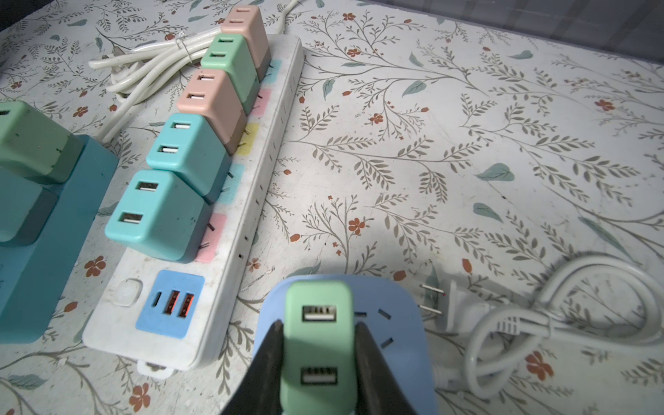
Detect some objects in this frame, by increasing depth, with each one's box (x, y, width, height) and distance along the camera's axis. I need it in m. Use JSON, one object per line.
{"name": "turquoise plug adapter", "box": [105, 170, 107, 92], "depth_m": 0.123}
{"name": "blue plastic base", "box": [253, 275, 184, 140], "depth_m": 0.126}
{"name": "turquoise plug adapter", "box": [146, 113, 85, 91], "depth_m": 0.140}
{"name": "blue plastic base", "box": [135, 270, 70, 69], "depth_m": 0.142}
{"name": "white power strip", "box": [83, 35, 221, 343], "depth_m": 0.156}
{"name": "pink plug adapter", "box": [177, 69, 70, 86], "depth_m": 0.158}
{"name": "white power cord", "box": [433, 255, 231, 144], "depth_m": 0.160}
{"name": "blue plastic base", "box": [203, 152, 29, 52], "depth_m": 0.167}
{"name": "turquoise plug adapter", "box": [201, 33, 59, 81], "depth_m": 0.177}
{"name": "blue plastic base", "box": [217, 163, 28, 41], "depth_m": 0.180}
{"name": "pink plug adapter", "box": [221, 5, 50, 76], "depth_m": 0.195}
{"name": "blue plastic base", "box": [261, 59, 21, 26], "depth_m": 0.233}
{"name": "white power cord", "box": [89, 0, 209, 143], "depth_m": 0.256}

